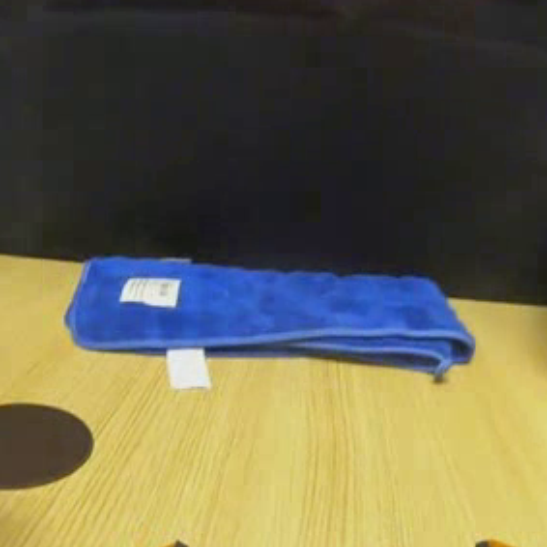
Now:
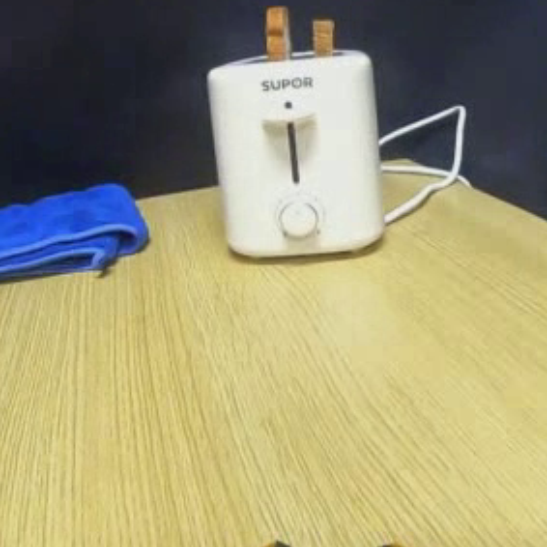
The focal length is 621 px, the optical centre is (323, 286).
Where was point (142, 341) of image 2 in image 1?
[510, 470]
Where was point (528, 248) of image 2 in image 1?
out of view
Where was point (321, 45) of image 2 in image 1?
out of view
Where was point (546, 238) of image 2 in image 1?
out of view
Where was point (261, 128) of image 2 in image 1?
out of view
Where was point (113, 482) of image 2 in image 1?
out of view
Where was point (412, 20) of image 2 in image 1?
out of view
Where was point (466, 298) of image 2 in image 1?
out of view
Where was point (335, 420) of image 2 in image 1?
out of view
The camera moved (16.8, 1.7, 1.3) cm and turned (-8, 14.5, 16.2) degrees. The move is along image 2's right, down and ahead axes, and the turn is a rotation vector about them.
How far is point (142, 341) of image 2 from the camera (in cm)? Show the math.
Match in image 1: (510, 470)
Lens distortion: too large to triangulate
Depth by eye ~ 39.1 cm
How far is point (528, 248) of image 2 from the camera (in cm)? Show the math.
Match in image 1: out of view, so can't triangulate
Depth by eye ~ 50.0 cm
